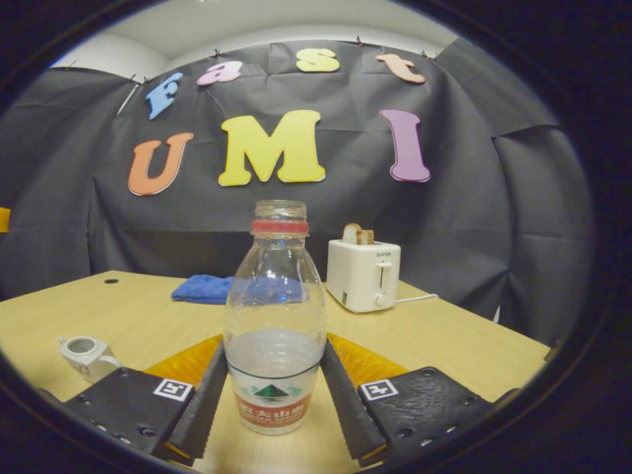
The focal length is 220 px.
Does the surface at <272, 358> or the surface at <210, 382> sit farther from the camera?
The surface at <272, 358> is the farther one.
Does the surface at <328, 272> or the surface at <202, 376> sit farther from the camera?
The surface at <328, 272> is the farther one.
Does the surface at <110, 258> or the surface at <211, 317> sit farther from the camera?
The surface at <110, 258> is the farther one.
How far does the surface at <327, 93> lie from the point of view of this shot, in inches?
I'd estimate 25.7 inches.
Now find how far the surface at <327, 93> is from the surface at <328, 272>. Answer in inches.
I get 30.0 inches.
